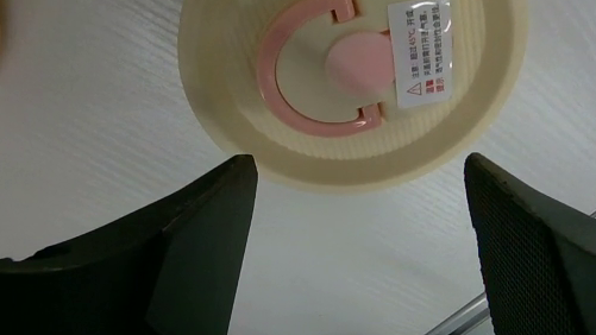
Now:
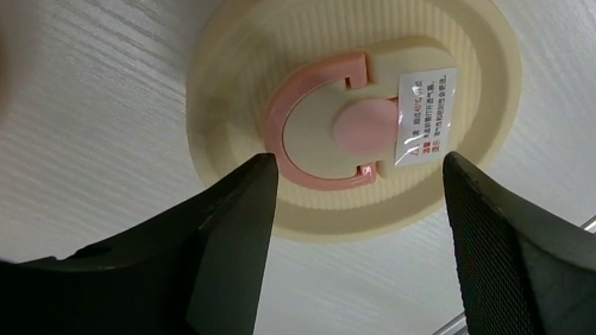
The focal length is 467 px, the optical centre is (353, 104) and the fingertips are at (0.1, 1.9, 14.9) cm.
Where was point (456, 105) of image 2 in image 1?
[455, 39]
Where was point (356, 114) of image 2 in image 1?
[347, 50]
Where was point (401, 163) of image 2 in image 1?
[405, 104]
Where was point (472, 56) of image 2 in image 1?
out of view
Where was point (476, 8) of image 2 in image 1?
out of view
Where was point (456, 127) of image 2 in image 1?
[459, 65]
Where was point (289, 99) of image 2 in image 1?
[276, 38]
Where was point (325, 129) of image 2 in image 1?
[318, 67]
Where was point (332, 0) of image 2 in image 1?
out of view
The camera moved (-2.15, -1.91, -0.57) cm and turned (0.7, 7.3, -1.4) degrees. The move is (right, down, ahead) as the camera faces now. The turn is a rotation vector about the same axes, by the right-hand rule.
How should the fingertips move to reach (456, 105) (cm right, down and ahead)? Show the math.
In image 1: (455, 39)
Lens distortion: small
With the camera's turn undone = (455, 39) rotated by (-0.7, -7.3, 1.4) degrees = (395, 48)
Disparity in x = 395 - 456 = -61 px
Pixels from centre = 395 - 353 = 42 px
Depth = (focal length * move right - pixels from centre * move ahead) / disparity = (467 * (-2.15) - 42 * (-0.57)) / (-61) = (-1004.05 - (-23.94)) / (-61) = -980.11 / (-61) = 16.1 cm
Right of the camera = (x - centre x) * depth / focal length = (456 - 353) * 16.1 / 467 = 3.6 cm
Down from the camera = (y - centre y) * depth / focal length = (105 - 104) * 16.1 / 467 = 0.0 cm
From the fingertips = (right, down, depth) - fingertips = (3.6, 0.0, 16.1) - (0.1, 1.9, 14.9) = (3.5, -1.9, 1.2) cm
Between the fingers? no
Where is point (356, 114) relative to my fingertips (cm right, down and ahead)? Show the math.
In image 1: (347, 50)
Lens distortion: small
With the camera's turn undone = (347, 50) rotated by (-0.7, -7.3, 1.4) degrees = (288, 54)
Disparity in x = 288 - 356 = -68 px
Pixels from centre = 288 - 353 = -65 px
Depth = (focal length * move right - pixels from centre * move ahead) / disparity = (467 * (-2.15) - (-65) * (-0.57)) / (-68) = (-1004.05 - 37.05) / (-68) = -1041.1 / (-68) = 15.3 cm
Right of the camera = (x - centre x) * depth / focal length = (356 - 353) * 15.3 / 467 = 0.1 cm
Down from the camera = (y - centre y) * depth / focal length = (114 - 104) * 15.3 / 467 = 0.3 cm
From the fingertips = (right, down, depth) - fingertips = (0.1, 0.3, 15.3) - (0.1, 1.9, 14.9) = (0.0, -1.6, 0.4) cm
Between the fingers? maybe
